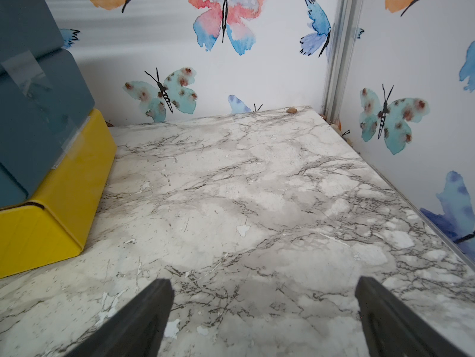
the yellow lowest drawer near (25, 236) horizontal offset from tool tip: Left by 21 centimetres.
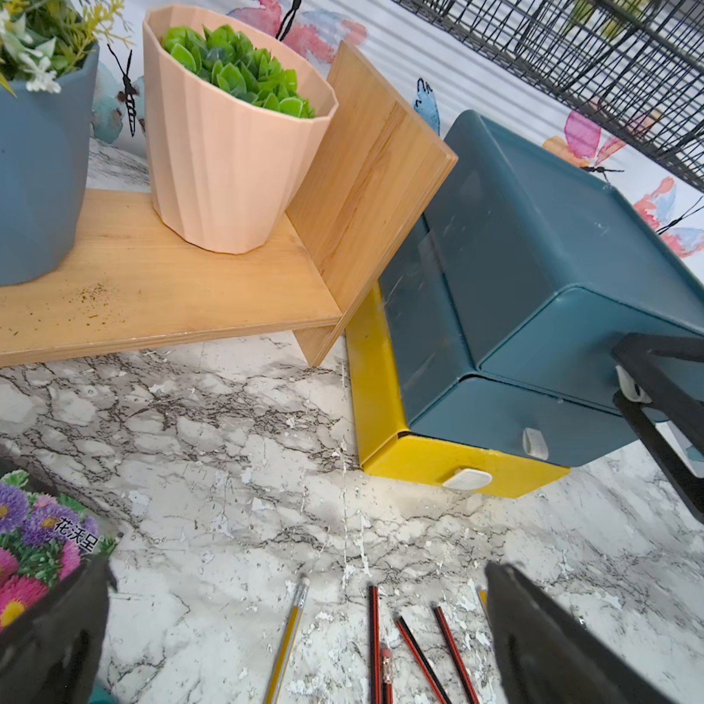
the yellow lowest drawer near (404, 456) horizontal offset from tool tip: Right by 9 centimetres.
